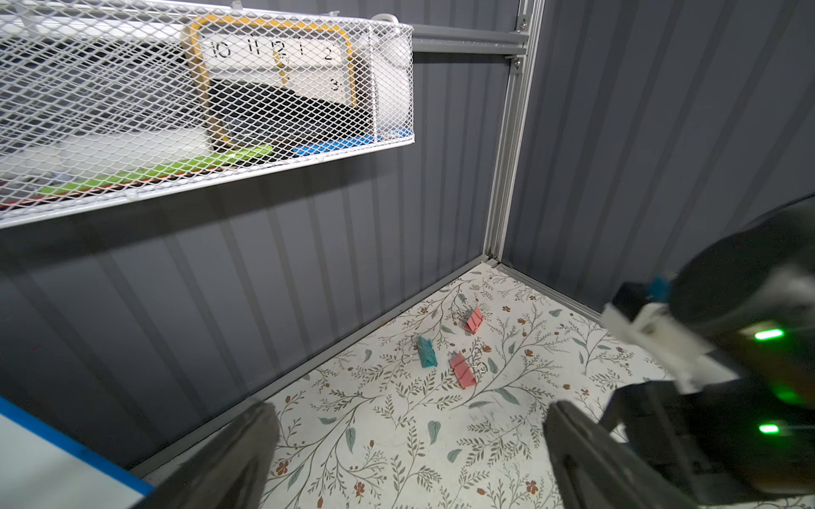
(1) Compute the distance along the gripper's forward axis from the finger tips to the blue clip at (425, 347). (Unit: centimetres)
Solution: 32.4
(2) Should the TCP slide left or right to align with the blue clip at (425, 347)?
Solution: right
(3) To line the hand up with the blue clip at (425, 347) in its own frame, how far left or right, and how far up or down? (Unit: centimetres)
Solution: 3.4 to the right and 28.3 down
